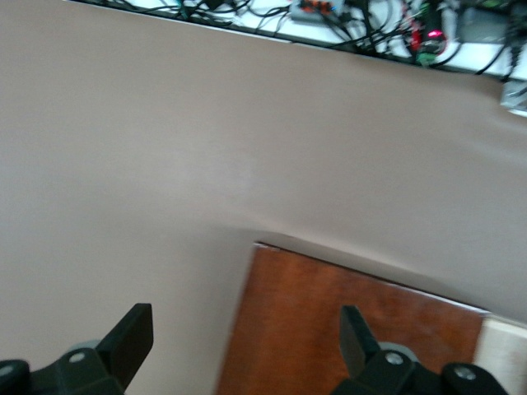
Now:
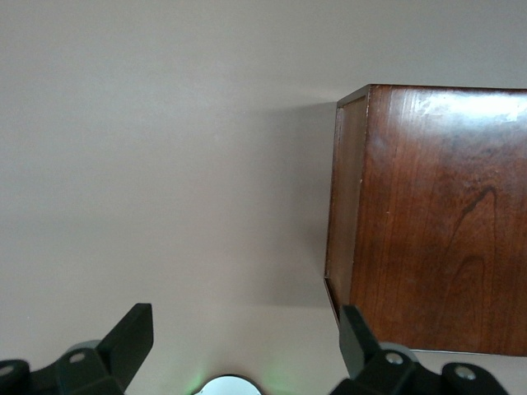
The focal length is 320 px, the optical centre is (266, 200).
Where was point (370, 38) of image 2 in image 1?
[321, 182]
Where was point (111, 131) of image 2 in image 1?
[76, 206]
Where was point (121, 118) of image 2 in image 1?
[88, 197]
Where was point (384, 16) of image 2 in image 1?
[337, 165]
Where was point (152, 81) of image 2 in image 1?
[122, 173]
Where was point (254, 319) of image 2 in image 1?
out of view
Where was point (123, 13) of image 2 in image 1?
[117, 114]
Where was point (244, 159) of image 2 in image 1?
[180, 263]
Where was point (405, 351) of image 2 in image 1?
on the gripper
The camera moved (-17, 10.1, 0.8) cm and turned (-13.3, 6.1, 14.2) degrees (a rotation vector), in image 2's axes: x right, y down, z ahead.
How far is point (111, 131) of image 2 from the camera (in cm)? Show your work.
Same point in image 1: (76, 206)
Lens distortion: small
With the camera's turn undone = (76, 206) rotated by (13.3, -6.1, -14.2) degrees = (24, 184)
Disparity in x = 24 - 111 = -87 px
Pixels from centre = 24 - 266 = -242 px
Depth = (focal length * move right - pixels from centre * move ahead) / disparity = (320 * (-17) - (-242) * 0.8) / (-87) = (-5440 - (-193.6)) / (-87) = -5246.4 / (-87) = 60.3 cm
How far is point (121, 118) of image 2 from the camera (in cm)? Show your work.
Same point in image 1: (88, 197)
Lens distortion: small
With the camera's turn undone = (88, 197) rotated by (13.3, -6.1, -14.2) degrees = (33, 172)
Disparity in x = 33 - 121 = -88 px
Pixels from centre = 33 - 266 = -233 px
Depth = (focal length * move right - pixels from centre * move ahead) / disparity = (320 * (-17) - (-233) * 0.8) / (-88) = (-5440 - (-186.4)) / (-88) = -5253.6 / (-88) = 59.7 cm
